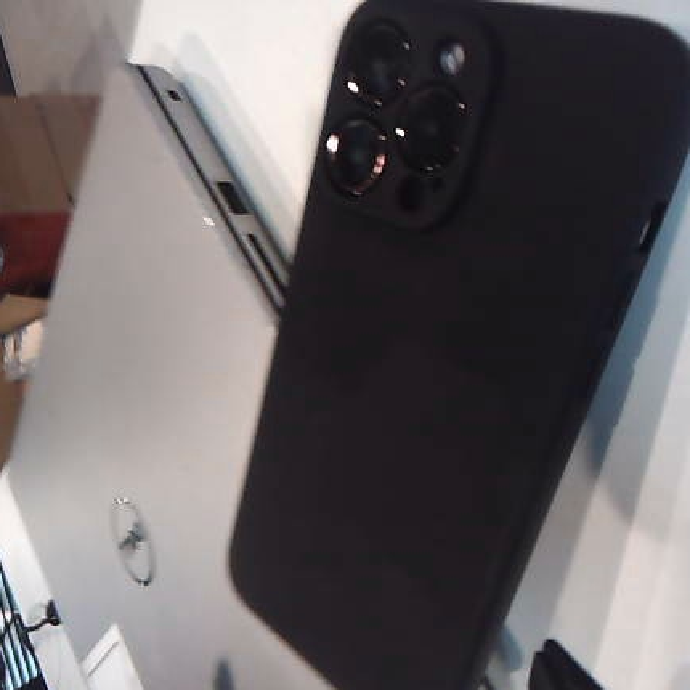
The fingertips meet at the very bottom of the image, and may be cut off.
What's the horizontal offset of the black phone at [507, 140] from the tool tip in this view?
1.6 inches right
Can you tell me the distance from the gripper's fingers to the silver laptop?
8.4 inches
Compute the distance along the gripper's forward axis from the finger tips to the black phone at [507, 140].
3.3 inches
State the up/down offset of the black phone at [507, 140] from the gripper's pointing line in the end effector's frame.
1.9 inches up
